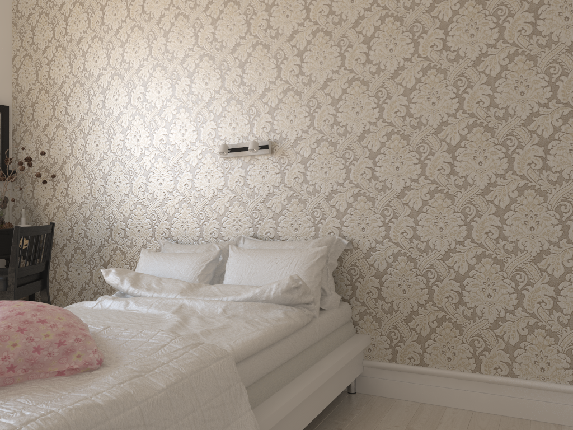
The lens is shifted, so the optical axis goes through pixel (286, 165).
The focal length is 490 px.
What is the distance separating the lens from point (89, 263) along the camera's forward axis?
3317 millimetres

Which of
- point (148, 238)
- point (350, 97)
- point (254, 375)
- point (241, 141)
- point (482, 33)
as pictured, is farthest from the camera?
point (148, 238)

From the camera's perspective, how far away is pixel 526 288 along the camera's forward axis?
208 centimetres

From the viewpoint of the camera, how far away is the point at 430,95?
2.30 meters

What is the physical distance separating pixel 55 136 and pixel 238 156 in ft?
5.23

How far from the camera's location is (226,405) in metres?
1.33

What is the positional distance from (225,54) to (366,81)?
884mm

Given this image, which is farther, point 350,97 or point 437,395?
point 350,97

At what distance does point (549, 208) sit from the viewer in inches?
80.7

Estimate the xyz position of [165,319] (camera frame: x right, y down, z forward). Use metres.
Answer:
(-0.49, 0.62, 1.98)

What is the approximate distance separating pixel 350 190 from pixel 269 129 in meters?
0.57

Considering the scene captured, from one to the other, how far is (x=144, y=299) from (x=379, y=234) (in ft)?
3.71

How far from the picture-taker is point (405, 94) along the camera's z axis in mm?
2356

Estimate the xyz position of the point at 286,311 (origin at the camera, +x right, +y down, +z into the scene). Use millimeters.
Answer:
(1, 578, 1959)

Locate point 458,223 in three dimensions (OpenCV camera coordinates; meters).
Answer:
(0.77, 0.26, 2.22)

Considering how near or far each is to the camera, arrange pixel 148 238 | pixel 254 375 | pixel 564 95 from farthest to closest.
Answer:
pixel 148 238 → pixel 564 95 → pixel 254 375

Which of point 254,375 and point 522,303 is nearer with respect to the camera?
point 254,375

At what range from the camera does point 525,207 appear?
2.09 meters

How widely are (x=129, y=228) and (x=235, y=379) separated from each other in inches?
78.0

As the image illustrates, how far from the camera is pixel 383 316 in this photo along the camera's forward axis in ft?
7.73

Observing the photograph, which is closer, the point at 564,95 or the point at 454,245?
the point at 564,95

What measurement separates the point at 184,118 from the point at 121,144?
0.55 meters

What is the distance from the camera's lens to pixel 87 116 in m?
3.39
